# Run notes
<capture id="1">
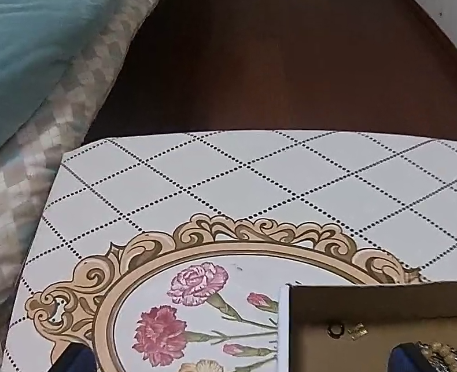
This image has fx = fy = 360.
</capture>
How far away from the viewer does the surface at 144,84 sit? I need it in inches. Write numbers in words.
Forty-eight inches.

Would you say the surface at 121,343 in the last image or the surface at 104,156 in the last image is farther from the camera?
The surface at 104,156 in the last image.

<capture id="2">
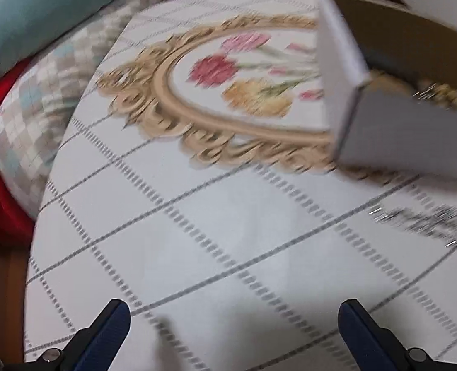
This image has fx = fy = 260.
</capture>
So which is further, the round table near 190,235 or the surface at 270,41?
The surface at 270,41.

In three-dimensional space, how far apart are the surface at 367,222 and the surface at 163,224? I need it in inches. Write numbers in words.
Five inches.

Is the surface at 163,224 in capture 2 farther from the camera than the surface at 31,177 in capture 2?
No.

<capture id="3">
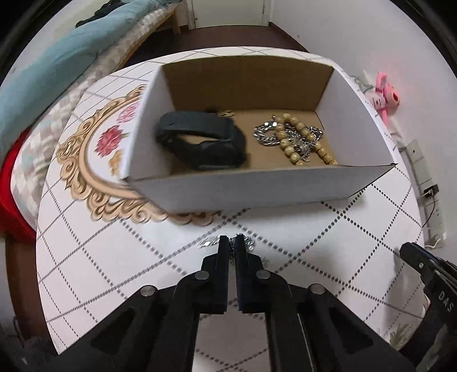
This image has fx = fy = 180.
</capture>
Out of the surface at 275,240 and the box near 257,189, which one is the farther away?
The surface at 275,240.

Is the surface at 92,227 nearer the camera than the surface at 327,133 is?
Yes.

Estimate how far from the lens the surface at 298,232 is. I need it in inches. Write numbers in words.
Five inches.

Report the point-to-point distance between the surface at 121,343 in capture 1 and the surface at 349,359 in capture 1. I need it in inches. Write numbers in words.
Seven inches.

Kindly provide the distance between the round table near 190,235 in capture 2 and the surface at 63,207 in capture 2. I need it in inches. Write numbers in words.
Five inches.

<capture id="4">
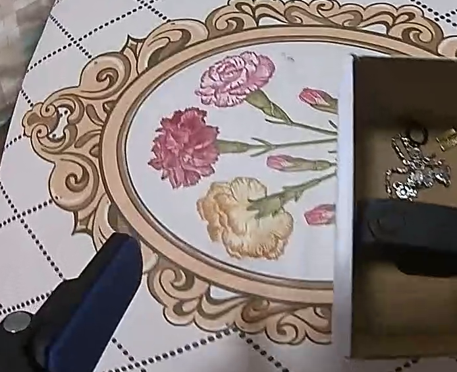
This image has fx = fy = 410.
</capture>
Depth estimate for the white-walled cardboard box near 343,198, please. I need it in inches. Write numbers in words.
Six inches.

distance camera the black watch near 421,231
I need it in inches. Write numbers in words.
Six inches.

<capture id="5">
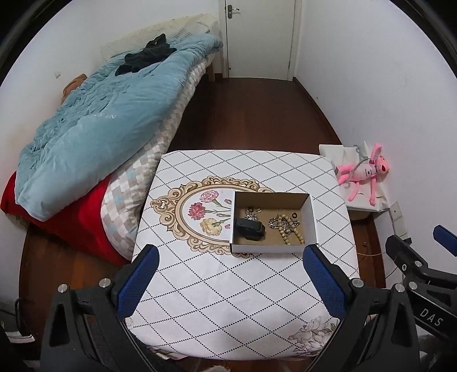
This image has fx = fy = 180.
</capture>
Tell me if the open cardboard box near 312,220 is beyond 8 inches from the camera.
Yes.

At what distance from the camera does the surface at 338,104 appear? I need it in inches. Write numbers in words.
Forty-one inches.

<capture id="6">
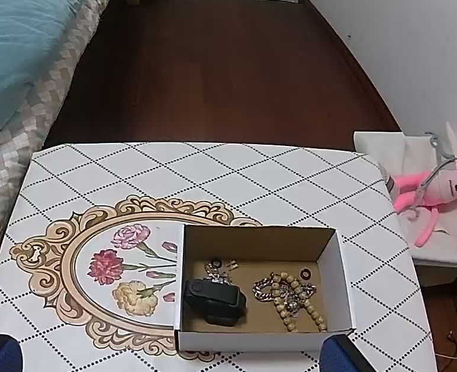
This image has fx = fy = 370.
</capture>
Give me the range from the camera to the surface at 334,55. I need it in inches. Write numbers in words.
Seventy inches.

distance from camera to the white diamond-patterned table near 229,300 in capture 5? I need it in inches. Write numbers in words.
Thirteen inches.

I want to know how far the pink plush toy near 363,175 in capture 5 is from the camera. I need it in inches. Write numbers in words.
Twenty-nine inches.

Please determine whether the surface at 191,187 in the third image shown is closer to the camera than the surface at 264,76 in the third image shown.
Yes.

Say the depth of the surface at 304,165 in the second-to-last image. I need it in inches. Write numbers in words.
Twenty inches.

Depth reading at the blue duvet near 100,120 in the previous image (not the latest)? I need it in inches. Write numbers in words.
Sixteen inches.

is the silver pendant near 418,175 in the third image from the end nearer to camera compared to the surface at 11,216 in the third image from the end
Yes.

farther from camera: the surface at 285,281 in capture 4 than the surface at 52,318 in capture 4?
Yes.

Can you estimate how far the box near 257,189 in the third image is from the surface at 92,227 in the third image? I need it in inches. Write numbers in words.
Seven inches.

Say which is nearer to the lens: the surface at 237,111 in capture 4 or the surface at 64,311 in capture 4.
The surface at 64,311 in capture 4.

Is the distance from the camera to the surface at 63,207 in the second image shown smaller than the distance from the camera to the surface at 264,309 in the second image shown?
No.

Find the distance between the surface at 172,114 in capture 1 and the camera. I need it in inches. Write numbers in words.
Forty-three inches.

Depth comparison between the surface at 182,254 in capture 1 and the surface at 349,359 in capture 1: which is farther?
The surface at 182,254 in capture 1.

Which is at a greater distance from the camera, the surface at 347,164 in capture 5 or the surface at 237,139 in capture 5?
The surface at 237,139 in capture 5.

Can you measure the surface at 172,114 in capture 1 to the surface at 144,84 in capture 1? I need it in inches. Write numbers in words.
Eight inches.

